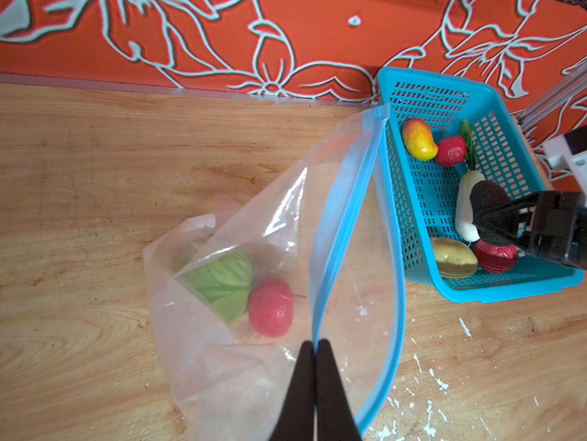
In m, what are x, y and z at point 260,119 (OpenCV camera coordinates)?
(-0.057, -0.167, 0.441)

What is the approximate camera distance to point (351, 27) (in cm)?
38.5

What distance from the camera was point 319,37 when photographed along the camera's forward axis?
0.40m

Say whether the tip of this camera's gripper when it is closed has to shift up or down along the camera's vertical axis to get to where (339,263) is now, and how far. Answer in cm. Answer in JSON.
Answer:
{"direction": "up", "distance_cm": 3.2}

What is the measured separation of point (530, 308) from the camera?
408 mm

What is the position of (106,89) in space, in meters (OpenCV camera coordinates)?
(-0.290, -0.192, 0.407)

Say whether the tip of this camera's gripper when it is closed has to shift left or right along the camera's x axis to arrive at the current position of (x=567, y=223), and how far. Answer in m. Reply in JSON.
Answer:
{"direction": "right", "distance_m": 0.268}

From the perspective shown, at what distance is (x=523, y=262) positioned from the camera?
1.236 feet

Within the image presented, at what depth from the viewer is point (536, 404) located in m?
0.35

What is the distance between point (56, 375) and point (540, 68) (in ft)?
3.10

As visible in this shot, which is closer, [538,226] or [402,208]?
[538,226]

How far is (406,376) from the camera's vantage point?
1.102 feet

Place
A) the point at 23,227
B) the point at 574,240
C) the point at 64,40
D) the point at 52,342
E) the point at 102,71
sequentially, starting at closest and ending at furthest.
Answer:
the point at 574,240 → the point at 52,342 → the point at 23,227 → the point at 64,40 → the point at 102,71

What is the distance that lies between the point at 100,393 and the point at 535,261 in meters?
0.60

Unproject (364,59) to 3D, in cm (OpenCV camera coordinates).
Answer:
(13.3, -27.8, 43.8)

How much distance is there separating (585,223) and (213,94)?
0.54 m

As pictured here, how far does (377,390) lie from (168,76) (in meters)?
0.51

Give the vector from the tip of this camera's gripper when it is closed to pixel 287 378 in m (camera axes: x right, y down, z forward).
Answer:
(-0.013, 0.114, 0.184)

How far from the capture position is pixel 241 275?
0.976 ft

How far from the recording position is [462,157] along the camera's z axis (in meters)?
0.44

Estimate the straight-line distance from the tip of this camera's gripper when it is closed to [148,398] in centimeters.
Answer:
28.3

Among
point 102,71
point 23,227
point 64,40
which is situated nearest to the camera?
point 23,227

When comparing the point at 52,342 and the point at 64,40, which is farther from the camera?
the point at 64,40

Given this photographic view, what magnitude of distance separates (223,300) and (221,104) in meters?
0.31

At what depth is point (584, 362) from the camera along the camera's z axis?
39.0 cm

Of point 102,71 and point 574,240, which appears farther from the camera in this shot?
point 102,71

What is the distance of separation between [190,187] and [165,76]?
0.663 ft
